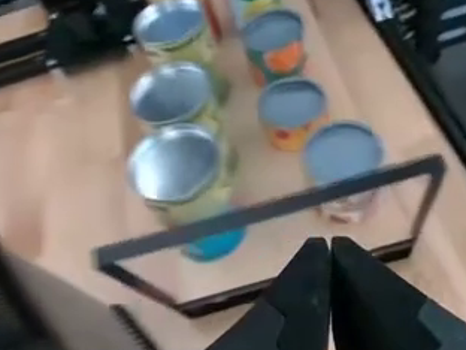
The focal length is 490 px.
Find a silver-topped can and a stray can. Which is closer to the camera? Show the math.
Silver-topped can: pixel (178, 178), depth ~ 33.6 cm
Stray can: pixel (271, 33), depth ~ 46.8 cm
Comparison: 33.6 < 46.8
Closer: silver-topped can
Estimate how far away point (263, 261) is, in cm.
39.7
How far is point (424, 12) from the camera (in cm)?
73.9
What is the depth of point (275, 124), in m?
0.437
